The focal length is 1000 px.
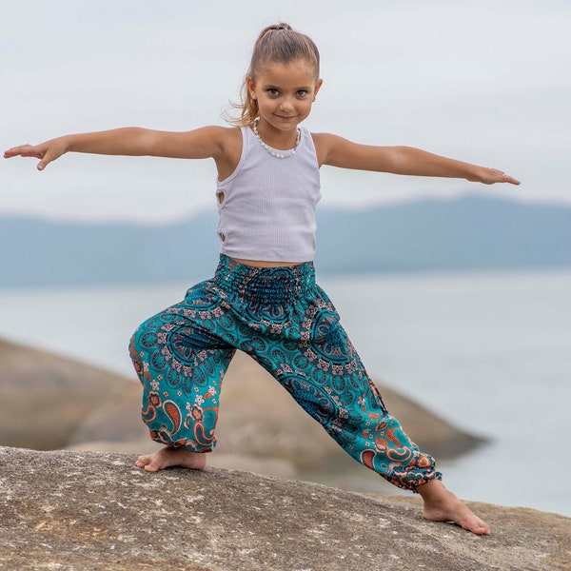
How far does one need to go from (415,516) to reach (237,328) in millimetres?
1130

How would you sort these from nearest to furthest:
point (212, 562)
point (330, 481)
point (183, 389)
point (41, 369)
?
point (212, 562) → point (183, 389) → point (330, 481) → point (41, 369)

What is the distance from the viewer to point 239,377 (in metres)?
9.76

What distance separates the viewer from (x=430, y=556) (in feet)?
11.5

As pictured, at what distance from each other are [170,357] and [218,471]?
0.54 metres

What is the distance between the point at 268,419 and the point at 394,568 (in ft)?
20.1

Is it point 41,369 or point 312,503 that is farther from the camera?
point 41,369

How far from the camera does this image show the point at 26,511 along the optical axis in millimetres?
3244

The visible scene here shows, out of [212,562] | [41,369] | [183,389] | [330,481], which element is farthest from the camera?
[41,369]

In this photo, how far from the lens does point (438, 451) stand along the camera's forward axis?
10555 mm

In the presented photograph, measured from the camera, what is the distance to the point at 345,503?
381cm

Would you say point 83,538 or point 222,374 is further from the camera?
point 222,374

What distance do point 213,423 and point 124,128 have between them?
112cm

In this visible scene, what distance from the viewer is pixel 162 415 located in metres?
3.65

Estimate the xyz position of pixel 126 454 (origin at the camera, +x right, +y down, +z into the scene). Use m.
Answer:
(-0.64, 0.67, 3.97)

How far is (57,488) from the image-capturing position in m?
3.41

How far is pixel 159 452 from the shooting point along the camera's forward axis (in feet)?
12.3

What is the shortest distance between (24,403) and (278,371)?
304 inches

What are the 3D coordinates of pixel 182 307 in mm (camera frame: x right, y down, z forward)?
(-383, 83, 3691)

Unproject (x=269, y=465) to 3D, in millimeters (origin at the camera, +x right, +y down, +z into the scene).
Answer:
(-135, 1554, 8578)

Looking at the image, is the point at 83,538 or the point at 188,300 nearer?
the point at 83,538

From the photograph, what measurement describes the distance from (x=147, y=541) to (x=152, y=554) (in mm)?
97

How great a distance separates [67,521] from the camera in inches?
126
